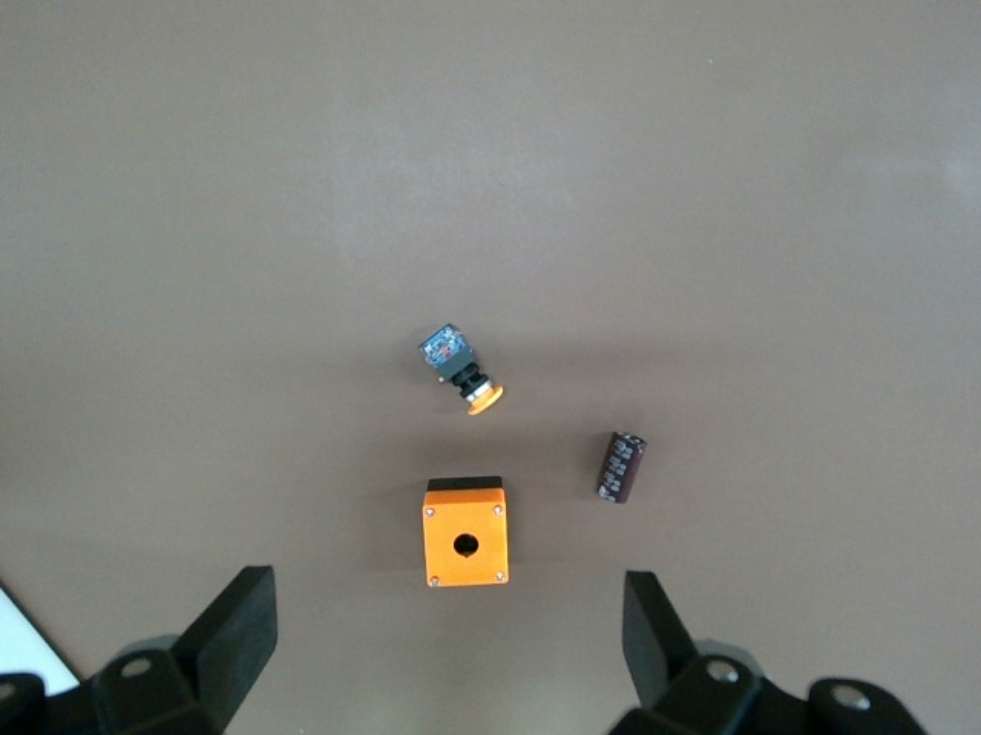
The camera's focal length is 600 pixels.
Which of the small dark cylinder at 621,467 or the orange-capped button at 462,372 would come nearer the other if slid leftward in the camera's view?

the small dark cylinder

Suppose the small dark cylinder at 621,467 is moved to where the orange cube at 463,536 now sits. Which way does it go in the image, left or right?

left

